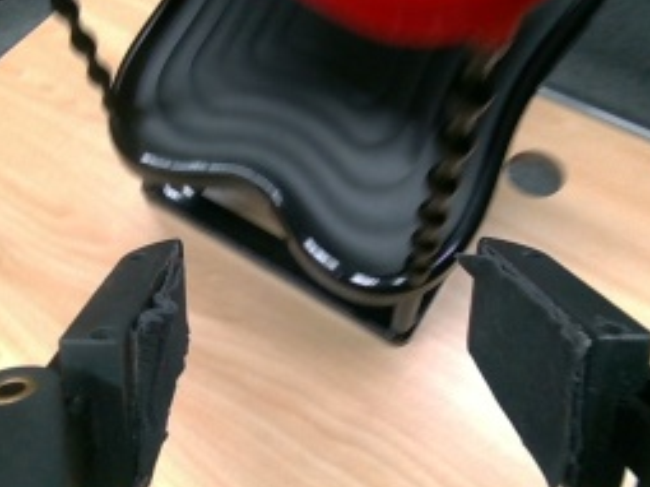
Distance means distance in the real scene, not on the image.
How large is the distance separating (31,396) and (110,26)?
2.073ft

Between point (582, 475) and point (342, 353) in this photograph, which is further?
point (342, 353)

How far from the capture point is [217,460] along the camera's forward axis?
395 millimetres

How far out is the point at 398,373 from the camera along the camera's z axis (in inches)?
16.53

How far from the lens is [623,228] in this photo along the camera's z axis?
46.7cm

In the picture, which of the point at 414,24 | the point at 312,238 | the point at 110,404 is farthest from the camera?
the point at 312,238

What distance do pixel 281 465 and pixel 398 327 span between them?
0.129 metres

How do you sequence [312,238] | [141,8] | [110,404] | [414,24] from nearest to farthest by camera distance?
[110,404], [414,24], [312,238], [141,8]

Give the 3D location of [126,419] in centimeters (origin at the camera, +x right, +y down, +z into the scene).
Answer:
(-2.5, 2.2, 6.8)

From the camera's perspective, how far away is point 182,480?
389 millimetres

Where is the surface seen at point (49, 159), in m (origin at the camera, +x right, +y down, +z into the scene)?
(-0.271, -0.083, 0.524)

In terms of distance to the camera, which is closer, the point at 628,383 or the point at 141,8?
the point at 628,383

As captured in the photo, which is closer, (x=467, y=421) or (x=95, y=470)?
(x=95, y=470)

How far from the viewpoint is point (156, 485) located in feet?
1.272

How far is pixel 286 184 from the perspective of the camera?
14.04 inches

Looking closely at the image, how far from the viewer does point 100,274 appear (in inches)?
18.29

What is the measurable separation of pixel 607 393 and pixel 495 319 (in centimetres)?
2.2

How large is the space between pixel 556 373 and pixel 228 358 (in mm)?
376

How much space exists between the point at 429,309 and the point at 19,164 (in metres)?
0.411

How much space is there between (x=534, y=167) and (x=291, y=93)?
23.6cm

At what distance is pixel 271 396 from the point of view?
41.4 cm

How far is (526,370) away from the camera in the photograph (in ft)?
0.271

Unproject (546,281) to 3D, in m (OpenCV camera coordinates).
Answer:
(0.032, 0.006, 0.084)
